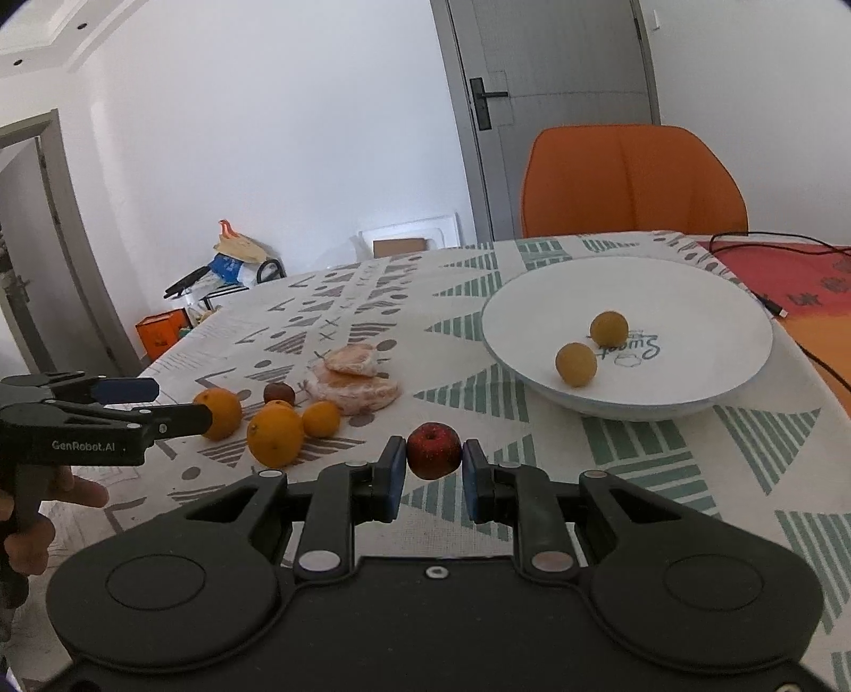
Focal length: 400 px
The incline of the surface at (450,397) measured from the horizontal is 0°.
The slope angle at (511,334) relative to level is 39°.
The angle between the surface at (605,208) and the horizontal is 69°.
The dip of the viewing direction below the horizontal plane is 30°.
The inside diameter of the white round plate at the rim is 0.191 metres.
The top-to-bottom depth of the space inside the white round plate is 0.033 metres.
